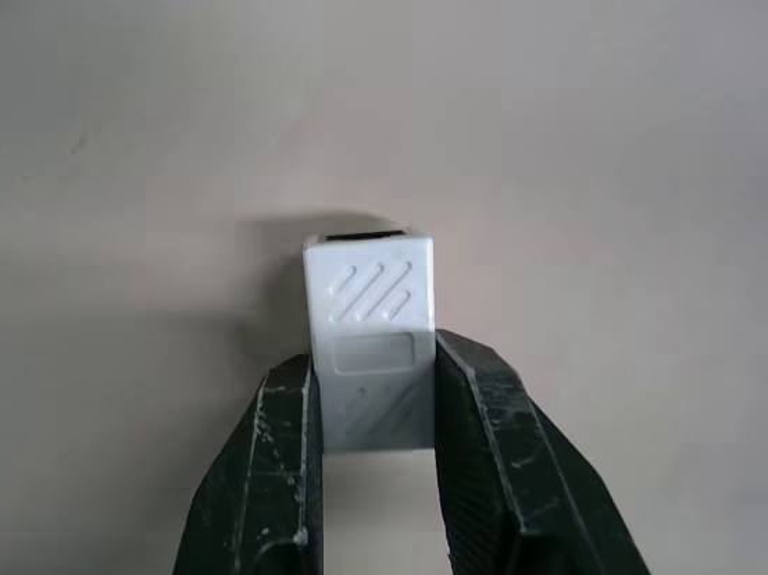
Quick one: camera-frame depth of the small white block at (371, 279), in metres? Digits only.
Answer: 0.085
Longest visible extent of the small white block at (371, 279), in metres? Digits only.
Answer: 0.035
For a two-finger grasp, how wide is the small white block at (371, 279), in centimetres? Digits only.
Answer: 1.9
